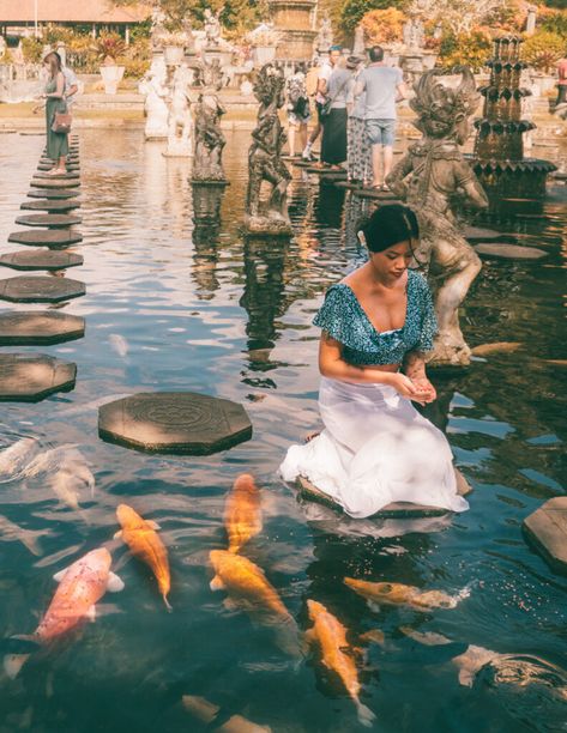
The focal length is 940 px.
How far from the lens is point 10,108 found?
37.0 m

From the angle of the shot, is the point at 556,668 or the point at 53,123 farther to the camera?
the point at 53,123

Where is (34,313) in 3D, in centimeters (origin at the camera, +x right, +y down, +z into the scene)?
(-213, -46, 802)

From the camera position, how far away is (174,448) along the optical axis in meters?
5.37

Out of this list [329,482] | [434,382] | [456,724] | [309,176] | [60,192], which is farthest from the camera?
[309,176]

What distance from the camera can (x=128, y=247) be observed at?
11.5 metres

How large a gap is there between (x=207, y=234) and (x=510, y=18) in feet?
194

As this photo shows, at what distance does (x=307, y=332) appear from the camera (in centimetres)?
790

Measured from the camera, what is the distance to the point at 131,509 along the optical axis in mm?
4527

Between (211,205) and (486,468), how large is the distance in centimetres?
1027

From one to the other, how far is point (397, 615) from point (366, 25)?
73.0 metres

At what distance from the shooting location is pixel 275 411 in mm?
6066

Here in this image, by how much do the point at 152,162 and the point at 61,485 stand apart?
17211 mm

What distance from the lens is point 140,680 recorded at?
3.34m

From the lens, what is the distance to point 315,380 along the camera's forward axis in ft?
21.9

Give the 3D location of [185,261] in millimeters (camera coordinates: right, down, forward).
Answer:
(-1112, -1186, 10625)

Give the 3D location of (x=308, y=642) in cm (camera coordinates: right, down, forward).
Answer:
(10, 104, 355)

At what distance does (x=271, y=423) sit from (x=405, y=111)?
3485cm

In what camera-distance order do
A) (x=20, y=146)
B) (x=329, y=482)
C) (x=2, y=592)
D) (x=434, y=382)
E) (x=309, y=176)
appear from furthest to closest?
(x=20, y=146), (x=309, y=176), (x=434, y=382), (x=329, y=482), (x=2, y=592)

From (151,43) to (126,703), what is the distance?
52.4 metres

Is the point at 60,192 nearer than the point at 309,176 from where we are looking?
Yes

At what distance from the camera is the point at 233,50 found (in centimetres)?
5262

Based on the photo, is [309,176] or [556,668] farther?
[309,176]
